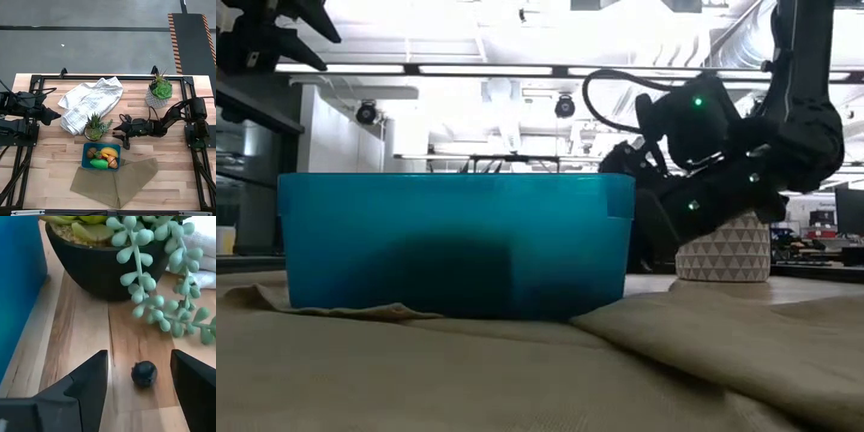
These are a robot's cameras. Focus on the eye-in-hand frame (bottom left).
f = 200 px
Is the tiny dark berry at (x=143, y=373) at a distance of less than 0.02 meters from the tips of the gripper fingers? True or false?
True

